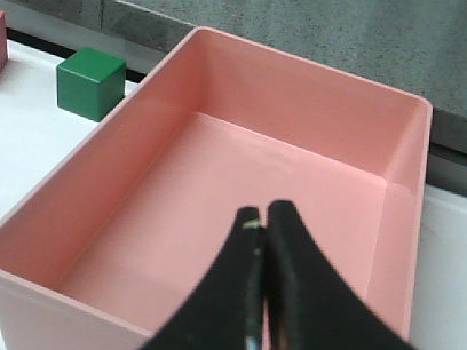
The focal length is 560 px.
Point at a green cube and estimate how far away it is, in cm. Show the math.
Pixel: (90, 78)
Edges: (79, 114), (99, 52)
Apparent size = √((99 - 79)² + (114 - 52)²) = 65 px
Actual size ≈ 6.6 cm
Distance = focal length × actual size / apparent size = 560 × 6.6 / 65 = 56.9 cm
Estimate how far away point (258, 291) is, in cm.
8.3
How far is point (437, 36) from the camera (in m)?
0.68
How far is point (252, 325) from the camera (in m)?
0.07
